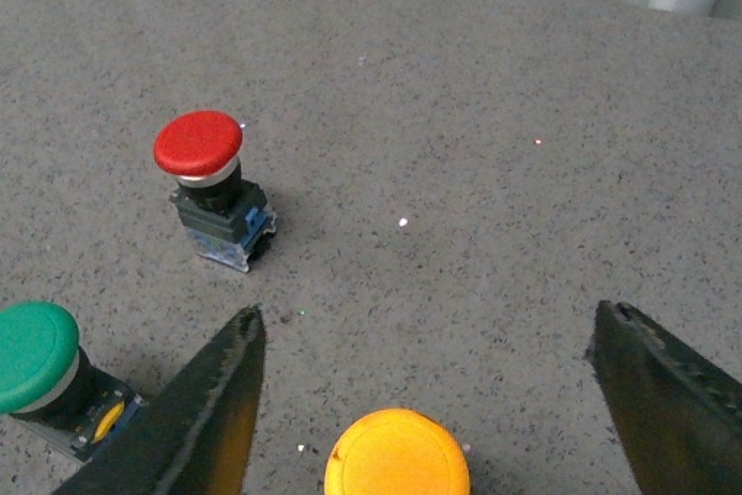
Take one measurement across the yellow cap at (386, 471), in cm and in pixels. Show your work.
Actual span ≈ 3.8 cm
Endpoints: (324, 471), (469, 471)
Span in the image = 469 - 324 = 145 px
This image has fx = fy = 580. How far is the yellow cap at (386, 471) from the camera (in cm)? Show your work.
Depth = focal length × actual span / span in the image = 580 × 3.8 / 145 = 15.2 cm
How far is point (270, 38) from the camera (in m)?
0.439
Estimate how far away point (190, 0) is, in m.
0.487
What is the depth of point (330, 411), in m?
0.242
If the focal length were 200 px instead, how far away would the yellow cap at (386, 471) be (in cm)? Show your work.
Depth = focal length × actual span / span in the image = 200 × 3.8 / 145 = 5.2 cm
